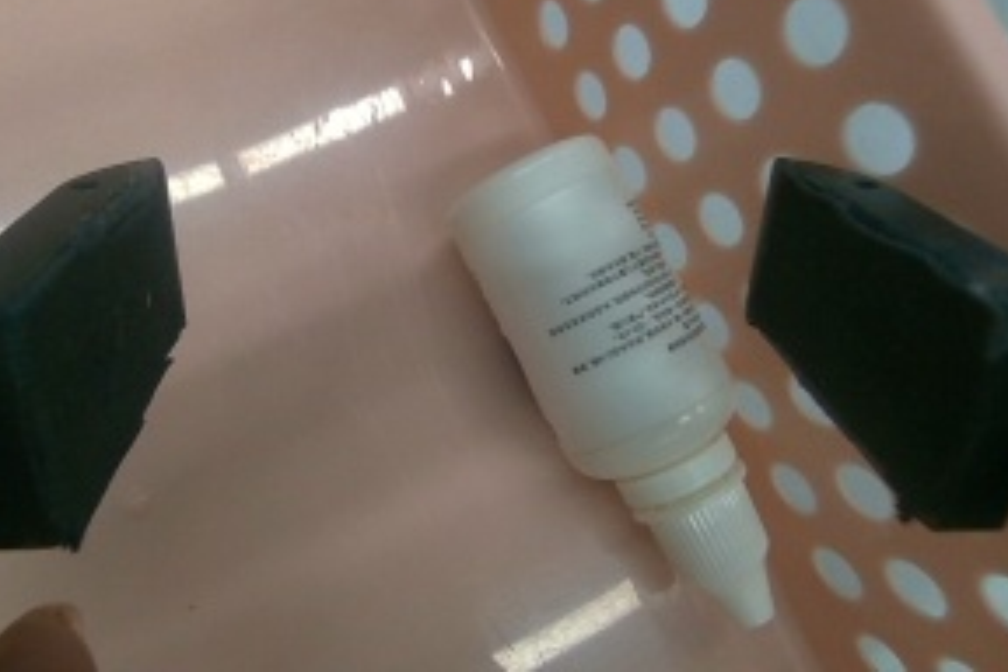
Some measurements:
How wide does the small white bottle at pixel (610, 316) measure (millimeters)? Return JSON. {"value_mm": 28}
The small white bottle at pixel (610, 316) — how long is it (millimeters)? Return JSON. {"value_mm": 83}
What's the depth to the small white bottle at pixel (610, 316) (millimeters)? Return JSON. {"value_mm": 117}
